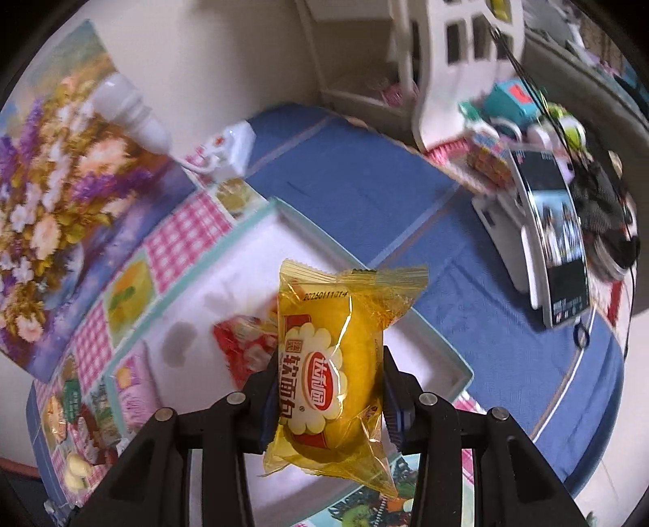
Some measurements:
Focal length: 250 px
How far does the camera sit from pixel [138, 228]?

It's 11.3 inches away.

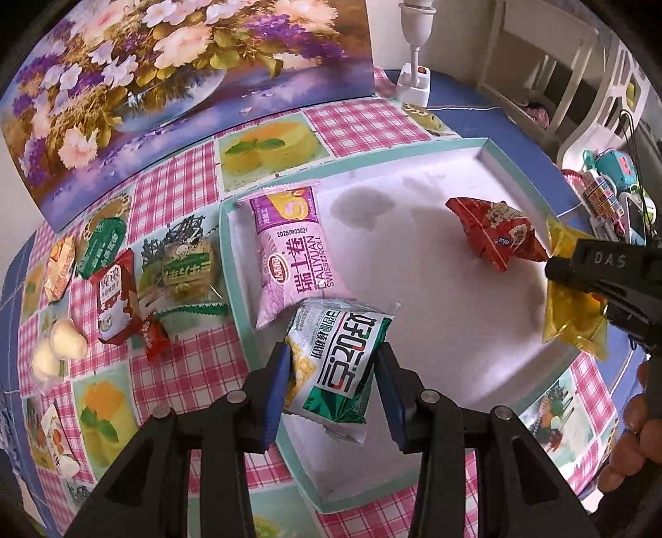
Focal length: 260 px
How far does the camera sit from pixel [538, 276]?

It's 7.0 inches away.

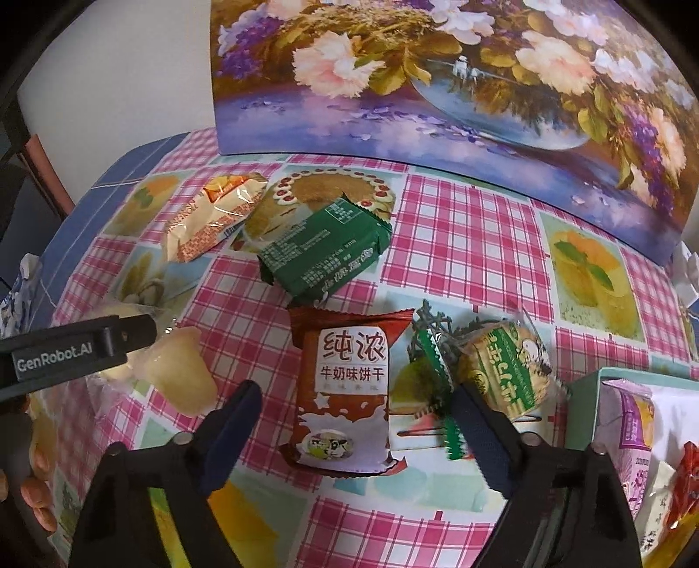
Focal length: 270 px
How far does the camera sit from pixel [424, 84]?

It's 6.5 inches away.

